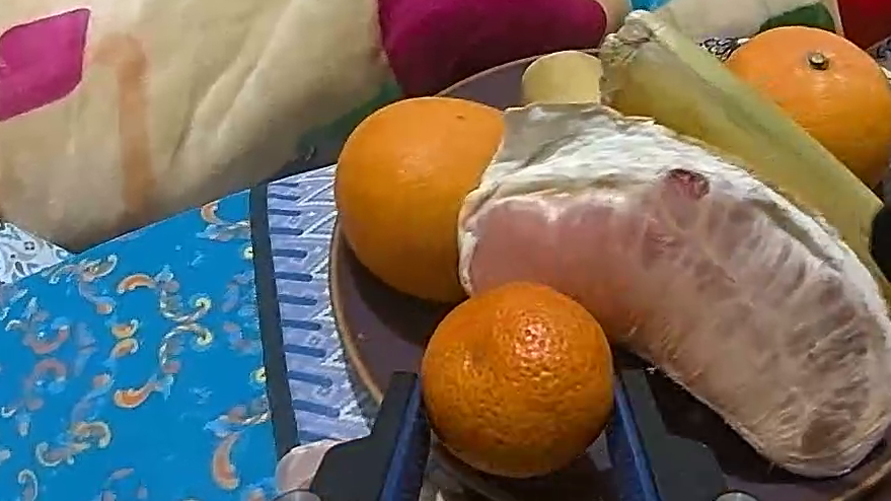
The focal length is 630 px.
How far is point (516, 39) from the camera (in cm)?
36.8
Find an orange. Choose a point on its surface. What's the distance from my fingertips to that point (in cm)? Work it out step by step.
Where the fingertips would meet: at (520, 394), depth ≈ 13.1 cm
Orange: at (517, 363), depth ≈ 10.3 cm
Ahead = object depth - fingertip depth = 10.3 - 13.1 = -2.8 cm
Right of the fingertips ≈ 0.0 cm
Down from the fingertips ≈ -1.3 cm
Distance = √(ahead² + right² + down²) = √((-2.8)² + 0.0² + (-1.3)²) = 3.1 cm
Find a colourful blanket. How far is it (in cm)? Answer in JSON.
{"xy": [134, 33], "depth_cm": 35.0}
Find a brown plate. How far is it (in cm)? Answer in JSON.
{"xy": [387, 327], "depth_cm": 16.4}
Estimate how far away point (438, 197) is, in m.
0.15
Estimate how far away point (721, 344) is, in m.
0.13
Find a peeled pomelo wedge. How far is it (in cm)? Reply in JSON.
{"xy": [697, 267], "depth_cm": 12.7}
